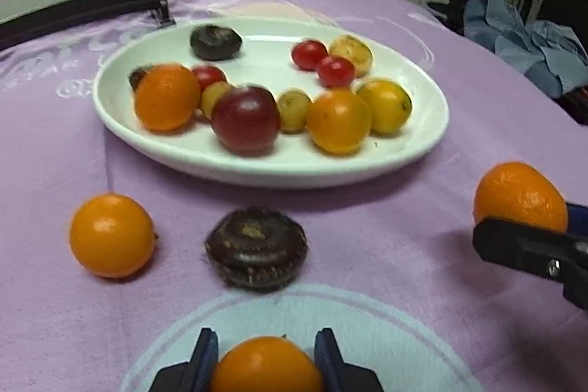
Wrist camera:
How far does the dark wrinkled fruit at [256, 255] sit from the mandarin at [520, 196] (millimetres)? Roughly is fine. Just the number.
110
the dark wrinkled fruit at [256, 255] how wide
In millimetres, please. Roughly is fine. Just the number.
40
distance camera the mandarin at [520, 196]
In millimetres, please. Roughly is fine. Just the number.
116
